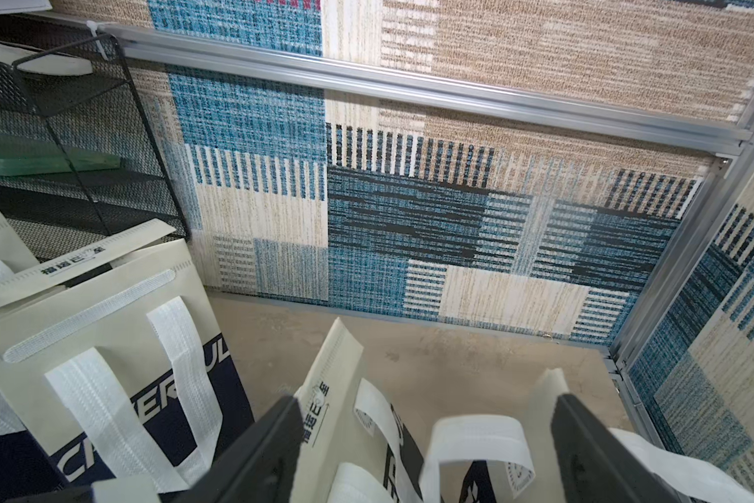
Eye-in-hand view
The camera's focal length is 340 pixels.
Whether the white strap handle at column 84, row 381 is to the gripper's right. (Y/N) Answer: N
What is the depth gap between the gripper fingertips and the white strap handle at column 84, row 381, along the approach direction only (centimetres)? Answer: 8.9 cm
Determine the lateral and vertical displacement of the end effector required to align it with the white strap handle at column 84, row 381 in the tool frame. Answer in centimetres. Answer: 22.4 cm to the left; 9.3 cm down
